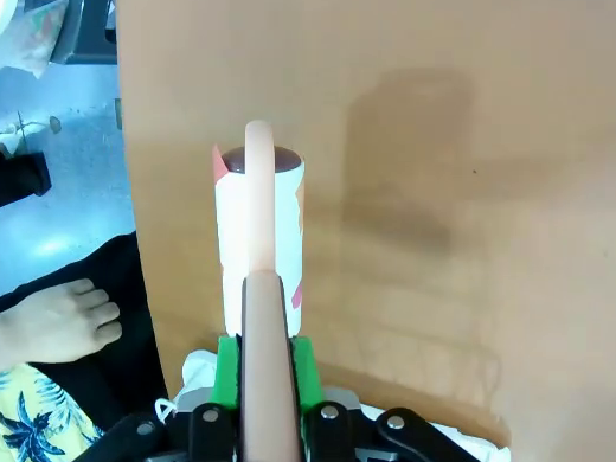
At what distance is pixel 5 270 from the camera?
197.2 cm

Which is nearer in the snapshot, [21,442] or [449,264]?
[449,264]

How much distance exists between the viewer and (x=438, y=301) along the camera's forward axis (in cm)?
28.5

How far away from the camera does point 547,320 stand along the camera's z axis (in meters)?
0.26

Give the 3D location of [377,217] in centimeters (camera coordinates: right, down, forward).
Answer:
(4.5, -0.9, 27.9)

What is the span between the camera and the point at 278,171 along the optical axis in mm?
169

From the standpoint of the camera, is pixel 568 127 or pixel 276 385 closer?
pixel 276 385

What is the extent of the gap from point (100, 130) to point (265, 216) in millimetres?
1350

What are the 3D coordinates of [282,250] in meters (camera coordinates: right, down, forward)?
(-0.010, 0.008, 0.174)

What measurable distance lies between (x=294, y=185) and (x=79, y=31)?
90.1cm

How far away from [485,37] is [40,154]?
1.69 meters

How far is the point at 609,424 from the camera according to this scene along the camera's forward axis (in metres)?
0.26

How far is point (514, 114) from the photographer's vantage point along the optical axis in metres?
0.22

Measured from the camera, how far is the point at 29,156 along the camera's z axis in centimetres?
140.9

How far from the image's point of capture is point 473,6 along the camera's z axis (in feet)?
0.67

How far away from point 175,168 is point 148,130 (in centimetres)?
3.9

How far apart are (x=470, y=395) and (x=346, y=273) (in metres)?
0.14

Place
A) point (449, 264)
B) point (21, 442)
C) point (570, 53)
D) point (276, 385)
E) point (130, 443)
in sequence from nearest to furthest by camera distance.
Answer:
point (130, 443)
point (276, 385)
point (570, 53)
point (449, 264)
point (21, 442)

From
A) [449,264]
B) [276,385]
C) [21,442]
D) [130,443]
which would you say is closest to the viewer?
[130,443]

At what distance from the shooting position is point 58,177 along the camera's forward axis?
4.749ft

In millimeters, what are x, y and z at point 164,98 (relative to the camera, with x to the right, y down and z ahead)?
(-110, -103, 307)

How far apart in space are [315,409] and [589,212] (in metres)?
0.21

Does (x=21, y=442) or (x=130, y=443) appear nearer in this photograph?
(x=130, y=443)
